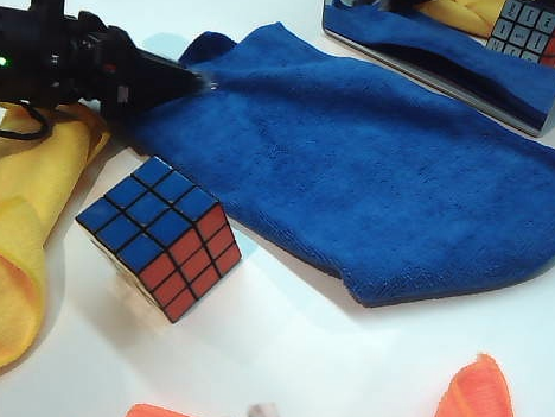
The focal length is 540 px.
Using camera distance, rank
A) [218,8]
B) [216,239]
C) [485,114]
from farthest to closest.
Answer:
[218,8], [485,114], [216,239]

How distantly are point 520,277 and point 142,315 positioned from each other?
0.703 feet

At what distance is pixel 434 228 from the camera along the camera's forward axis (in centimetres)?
30.9

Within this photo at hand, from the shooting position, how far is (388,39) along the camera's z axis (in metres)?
0.410

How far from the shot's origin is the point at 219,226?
0.967ft

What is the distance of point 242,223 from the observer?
1.133 feet

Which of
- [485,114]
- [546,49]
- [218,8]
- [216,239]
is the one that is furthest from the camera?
[218,8]

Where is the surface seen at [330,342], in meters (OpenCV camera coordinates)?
(0.029, 0.072, 0.289)

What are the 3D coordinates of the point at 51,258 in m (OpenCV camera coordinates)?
(-0.145, 0.032, 0.353)

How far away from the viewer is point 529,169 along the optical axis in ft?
1.072

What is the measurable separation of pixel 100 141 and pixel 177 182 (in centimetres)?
12.4

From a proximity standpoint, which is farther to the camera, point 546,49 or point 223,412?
point 546,49

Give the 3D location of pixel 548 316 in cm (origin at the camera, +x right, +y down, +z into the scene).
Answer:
(14.2, 5.7, 27.9)

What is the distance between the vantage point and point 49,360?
309mm

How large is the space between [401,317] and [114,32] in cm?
24.7

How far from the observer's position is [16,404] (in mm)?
296

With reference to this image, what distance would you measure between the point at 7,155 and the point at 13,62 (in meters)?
0.081

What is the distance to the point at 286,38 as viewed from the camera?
0.438 metres

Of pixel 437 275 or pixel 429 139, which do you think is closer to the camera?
pixel 437 275

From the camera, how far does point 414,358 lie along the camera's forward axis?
277mm

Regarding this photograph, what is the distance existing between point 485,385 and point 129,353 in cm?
18.8

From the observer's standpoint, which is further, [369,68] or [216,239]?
[369,68]

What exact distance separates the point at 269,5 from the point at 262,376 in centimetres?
33.6
